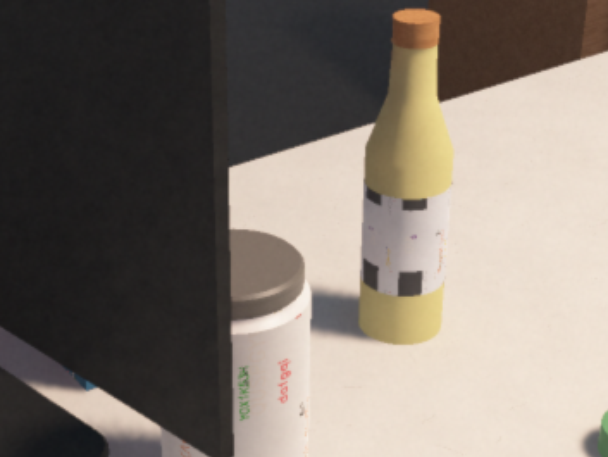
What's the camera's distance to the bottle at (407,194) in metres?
0.859 meters.
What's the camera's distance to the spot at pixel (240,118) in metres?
2.933 meters.
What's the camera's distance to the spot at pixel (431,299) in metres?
0.904 meters.
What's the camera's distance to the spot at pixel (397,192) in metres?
0.860 meters.
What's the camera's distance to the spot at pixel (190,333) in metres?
0.542 meters.
